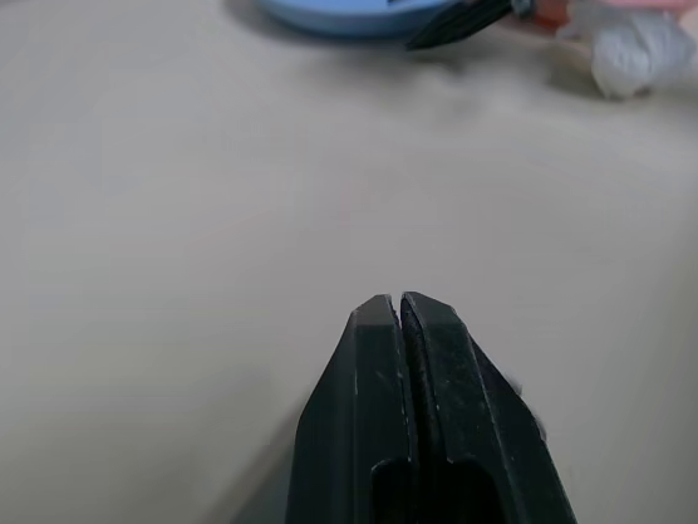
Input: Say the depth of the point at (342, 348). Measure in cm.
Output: 7.6 cm.
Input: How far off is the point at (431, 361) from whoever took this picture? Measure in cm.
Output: 7.0 cm.
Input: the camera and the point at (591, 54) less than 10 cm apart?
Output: No.
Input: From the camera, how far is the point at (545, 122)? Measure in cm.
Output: 28.4 cm.
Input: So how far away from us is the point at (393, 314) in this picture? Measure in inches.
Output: 3.3 in.
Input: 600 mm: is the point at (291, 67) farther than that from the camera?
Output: No.
